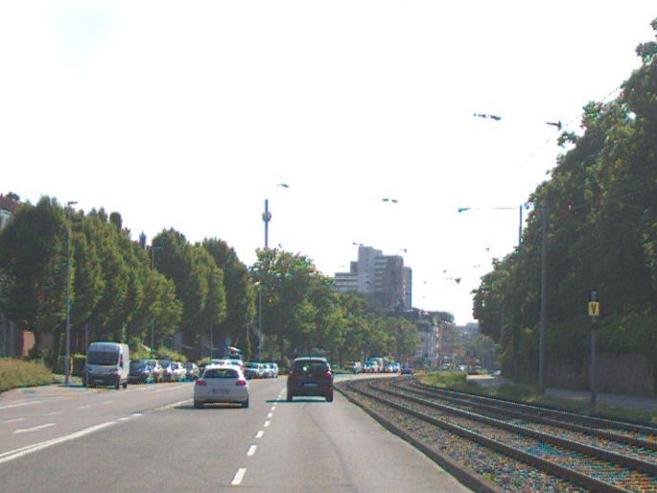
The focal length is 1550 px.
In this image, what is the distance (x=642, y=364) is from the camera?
64.0m

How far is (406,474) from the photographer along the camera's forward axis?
68.8ft

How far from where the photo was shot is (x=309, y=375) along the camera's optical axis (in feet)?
194

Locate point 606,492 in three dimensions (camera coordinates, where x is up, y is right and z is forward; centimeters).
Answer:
(-285, 339, 1864)

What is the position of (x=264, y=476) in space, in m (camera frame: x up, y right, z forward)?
(-2.93, -0.86, 20.63)

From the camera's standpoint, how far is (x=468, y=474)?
20519mm

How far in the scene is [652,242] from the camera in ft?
232

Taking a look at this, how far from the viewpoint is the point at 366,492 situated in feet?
59.4

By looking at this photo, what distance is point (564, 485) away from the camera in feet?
64.2

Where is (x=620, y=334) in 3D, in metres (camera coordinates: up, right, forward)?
(-3.62, 12.62, 66.58)

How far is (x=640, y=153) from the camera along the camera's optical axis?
231ft

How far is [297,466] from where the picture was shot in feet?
73.5
